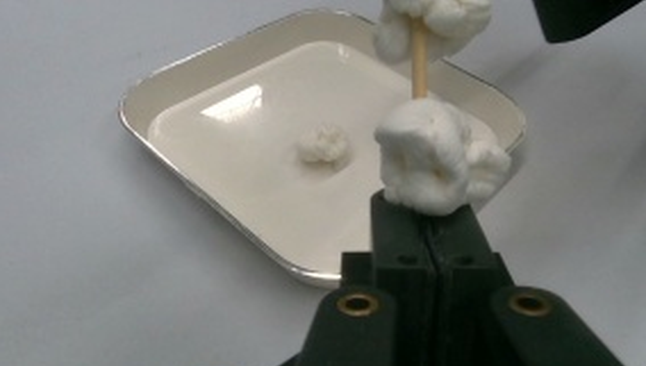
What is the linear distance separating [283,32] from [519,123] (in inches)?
5.55

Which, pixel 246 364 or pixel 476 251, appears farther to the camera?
pixel 246 364

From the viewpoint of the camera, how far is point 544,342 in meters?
0.061

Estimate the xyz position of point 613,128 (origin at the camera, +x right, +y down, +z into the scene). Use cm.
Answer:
(16.1, -3.0, 26.1)

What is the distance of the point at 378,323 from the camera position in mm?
67

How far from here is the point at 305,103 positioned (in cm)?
26.1

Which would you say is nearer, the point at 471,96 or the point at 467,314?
the point at 467,314

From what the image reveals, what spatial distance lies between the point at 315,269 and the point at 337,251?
13mm

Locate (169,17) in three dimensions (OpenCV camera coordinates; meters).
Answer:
(-0.095, -0.103, 0.319)

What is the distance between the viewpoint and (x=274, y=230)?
203 mm

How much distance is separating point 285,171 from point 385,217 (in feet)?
0.437

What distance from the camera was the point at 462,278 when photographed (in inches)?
3.02

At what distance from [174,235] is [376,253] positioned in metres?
0.137

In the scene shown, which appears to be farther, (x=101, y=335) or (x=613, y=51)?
(x=613, y=51)

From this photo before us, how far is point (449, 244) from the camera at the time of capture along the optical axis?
0.276 feet

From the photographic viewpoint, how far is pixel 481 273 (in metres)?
0.077

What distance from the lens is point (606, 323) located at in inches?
7.00
